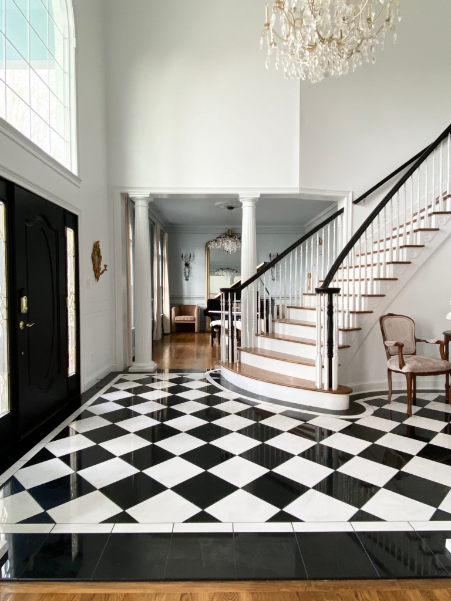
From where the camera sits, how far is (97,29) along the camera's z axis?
4.89 metres

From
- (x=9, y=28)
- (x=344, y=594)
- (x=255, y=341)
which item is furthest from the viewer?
(x=255, y=341)

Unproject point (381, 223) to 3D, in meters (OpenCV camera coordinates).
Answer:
(2.41, -1.18, 5.49)

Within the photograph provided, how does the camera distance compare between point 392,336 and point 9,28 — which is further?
point 392,336

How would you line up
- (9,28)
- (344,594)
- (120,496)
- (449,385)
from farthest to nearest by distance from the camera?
(449,385) > (9,28) > (120,496) > (344,594)

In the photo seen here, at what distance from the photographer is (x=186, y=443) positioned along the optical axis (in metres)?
2.86

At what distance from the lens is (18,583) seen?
5.05 ft

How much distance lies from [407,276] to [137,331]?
12.5 feet

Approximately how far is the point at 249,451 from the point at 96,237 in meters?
3.46

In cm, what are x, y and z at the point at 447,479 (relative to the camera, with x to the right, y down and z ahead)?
(144, 116, 232)

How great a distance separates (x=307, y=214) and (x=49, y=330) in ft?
25.6

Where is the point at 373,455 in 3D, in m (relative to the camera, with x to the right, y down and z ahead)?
(1.09, 1.15, 2.65)

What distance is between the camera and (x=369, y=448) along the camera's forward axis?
2762 millimetres

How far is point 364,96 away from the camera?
5305 mm

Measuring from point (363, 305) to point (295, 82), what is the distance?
3420 mm

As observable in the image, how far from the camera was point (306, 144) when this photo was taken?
5227 millimetres

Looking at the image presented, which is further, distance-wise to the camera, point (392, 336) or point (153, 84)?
point (153, 84)

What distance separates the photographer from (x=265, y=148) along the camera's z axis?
5258mm

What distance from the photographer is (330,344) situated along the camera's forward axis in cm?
360

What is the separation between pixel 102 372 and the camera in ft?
16.3

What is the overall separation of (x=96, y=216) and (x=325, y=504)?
4276 mm

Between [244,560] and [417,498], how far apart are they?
1.15 m

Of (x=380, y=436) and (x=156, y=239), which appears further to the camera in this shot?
(x=156, y=239)
